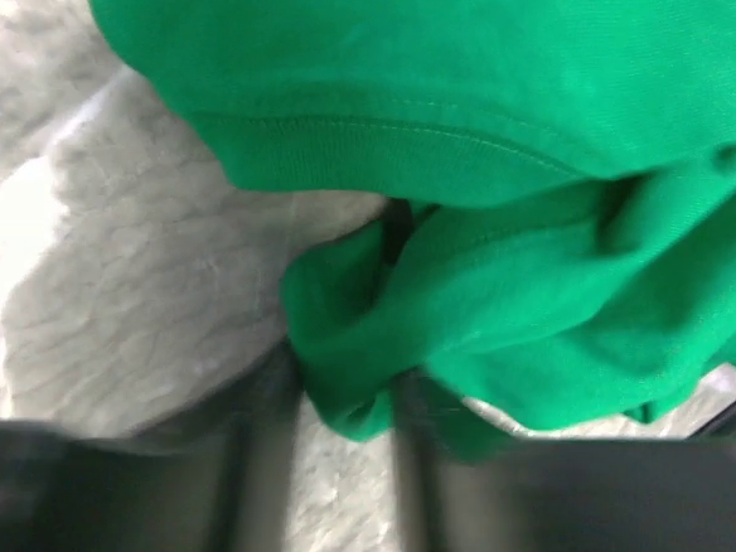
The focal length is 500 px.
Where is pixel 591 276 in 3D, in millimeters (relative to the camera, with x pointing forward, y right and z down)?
(119, 54, 0)

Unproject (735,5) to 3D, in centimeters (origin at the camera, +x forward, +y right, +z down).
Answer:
(8.7, 6.5, -4.8)

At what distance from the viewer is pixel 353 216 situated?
0.501 ft

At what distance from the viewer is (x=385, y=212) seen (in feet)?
0.519

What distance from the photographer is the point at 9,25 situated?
9.7 centimetres

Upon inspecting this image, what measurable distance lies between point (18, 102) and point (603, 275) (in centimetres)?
13.6

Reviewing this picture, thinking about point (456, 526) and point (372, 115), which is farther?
point (372, 115)

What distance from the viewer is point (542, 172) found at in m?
0.091

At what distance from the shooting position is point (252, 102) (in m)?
0.087

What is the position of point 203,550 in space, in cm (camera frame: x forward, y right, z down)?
(6.1, -2.1, 3.4)

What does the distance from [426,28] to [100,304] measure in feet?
0.322

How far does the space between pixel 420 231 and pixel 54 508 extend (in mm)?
104

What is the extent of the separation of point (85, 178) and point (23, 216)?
0.015 m

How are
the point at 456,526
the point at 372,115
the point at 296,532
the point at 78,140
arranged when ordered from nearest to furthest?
1. the point at 456,526
2. the point at 372,115
3. the point at 78,140
4. the point at 296,532

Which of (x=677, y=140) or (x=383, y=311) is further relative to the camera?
(x=383, y=311)

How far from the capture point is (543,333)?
0.131 meters

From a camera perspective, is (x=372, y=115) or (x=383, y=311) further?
(x=383, y=311)

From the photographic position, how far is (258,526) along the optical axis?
8.1 centimetres

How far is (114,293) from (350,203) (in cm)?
7.0

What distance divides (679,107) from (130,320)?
130mm

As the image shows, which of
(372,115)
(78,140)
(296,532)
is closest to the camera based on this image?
(372,115)

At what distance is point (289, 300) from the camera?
136 millimetres

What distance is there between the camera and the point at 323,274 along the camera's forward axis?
13.9 centimetres
